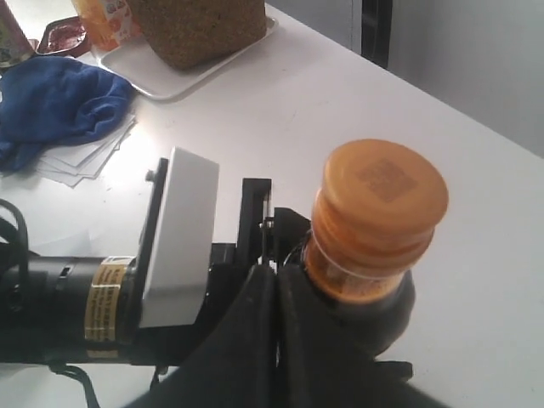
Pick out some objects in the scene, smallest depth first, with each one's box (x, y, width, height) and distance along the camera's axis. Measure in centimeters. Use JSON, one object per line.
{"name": "blue cloth", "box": [0, 56, 133, 116], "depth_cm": 53.8}
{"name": "brown bread loaf", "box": [128, 0, 138, 70], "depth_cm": 58.6}
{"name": "white tray", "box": [95, 16, 183, 84], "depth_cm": 65.4}
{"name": "orange plastic package", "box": [72, 0, 69, 51], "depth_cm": 67.3}
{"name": "red food container", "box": [37, 16, 53, 42], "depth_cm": 72.7}

